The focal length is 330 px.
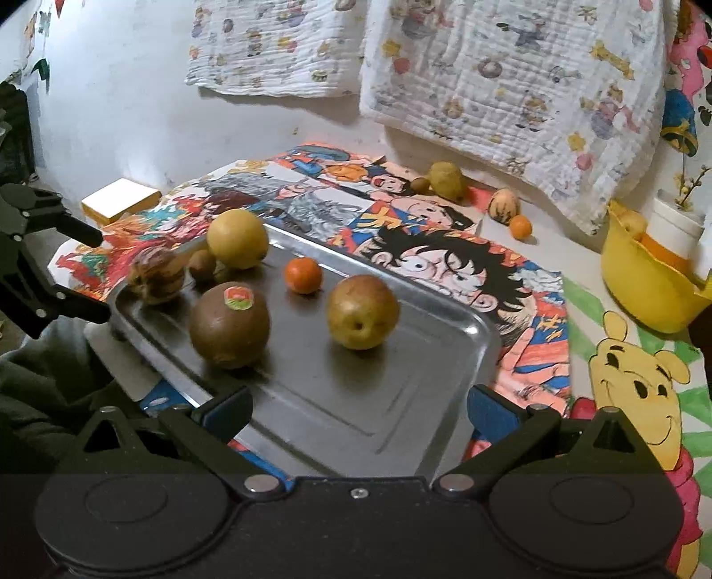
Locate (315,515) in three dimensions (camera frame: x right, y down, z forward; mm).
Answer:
(-7, 34, 47)

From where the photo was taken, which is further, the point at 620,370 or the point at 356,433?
the point at 620,370

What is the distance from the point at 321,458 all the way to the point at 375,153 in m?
0.53

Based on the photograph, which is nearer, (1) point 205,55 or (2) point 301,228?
(2) point 301,228

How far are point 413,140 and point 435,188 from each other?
0.10 meters

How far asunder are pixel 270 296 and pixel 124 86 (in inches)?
47.30

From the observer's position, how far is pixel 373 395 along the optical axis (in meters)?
0.22

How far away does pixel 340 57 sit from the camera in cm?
44.6

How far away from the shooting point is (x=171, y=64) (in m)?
0.64

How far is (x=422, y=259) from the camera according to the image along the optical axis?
351 millimetres

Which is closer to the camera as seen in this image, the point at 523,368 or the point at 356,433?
the point at 356,433

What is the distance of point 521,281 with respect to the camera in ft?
1.15

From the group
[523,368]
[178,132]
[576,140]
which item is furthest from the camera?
[178,132]

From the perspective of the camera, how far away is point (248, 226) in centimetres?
28.1

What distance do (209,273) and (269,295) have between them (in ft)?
0.20

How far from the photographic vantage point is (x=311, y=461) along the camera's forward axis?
0.584ft

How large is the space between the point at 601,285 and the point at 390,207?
0.32m

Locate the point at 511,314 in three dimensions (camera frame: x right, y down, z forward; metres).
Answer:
(0.149, 0.008, 0.303)

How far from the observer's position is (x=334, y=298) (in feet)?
0.75

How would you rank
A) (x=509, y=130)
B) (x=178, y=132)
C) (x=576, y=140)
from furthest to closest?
1. (x=178, y=132)
2. (x=509, y=130)
3. (x=576, y=140)

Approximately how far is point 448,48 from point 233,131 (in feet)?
1.77

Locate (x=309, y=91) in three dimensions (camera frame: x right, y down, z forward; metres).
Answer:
(-0.090, -0.385, 0.502)

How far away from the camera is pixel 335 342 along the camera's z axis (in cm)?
25.2
